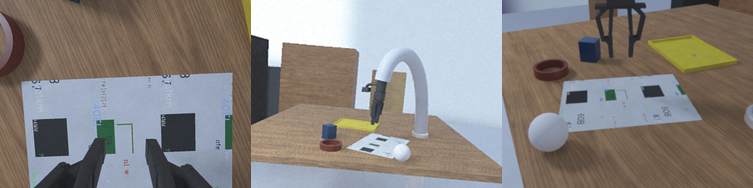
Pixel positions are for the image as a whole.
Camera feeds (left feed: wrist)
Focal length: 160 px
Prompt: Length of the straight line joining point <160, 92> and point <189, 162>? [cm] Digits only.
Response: 11.1

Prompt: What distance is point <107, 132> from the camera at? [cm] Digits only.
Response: 23.7

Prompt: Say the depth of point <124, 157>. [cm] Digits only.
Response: 23.9

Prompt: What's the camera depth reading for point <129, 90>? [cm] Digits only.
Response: 23.2

